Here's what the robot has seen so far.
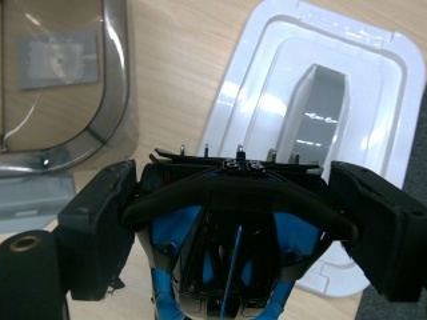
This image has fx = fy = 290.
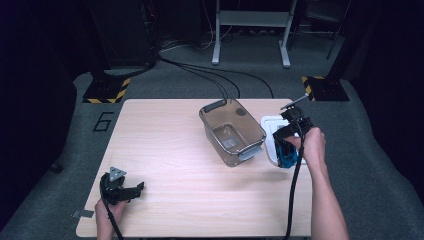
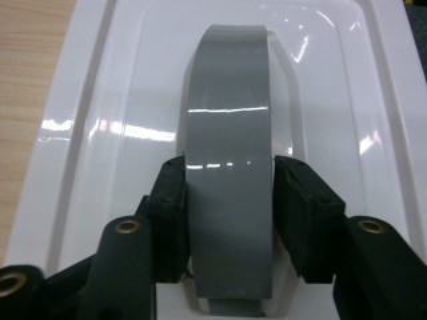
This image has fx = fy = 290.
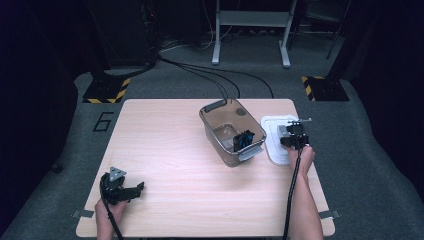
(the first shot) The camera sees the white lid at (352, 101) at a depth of 0.26 m.
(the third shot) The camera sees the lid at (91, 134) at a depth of 0.13 m.
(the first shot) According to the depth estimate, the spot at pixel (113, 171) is 0.09 m from the camera.
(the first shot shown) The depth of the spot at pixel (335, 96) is 0.22 m.
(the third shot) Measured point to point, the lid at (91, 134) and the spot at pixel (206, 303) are 0.08 m apart.
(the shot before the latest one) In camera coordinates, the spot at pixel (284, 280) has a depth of 0.09 m.
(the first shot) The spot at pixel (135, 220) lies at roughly 0.08 m from the camera.
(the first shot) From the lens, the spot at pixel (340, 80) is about 0.23 m away.
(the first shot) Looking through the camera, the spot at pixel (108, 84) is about 0.25 m away.
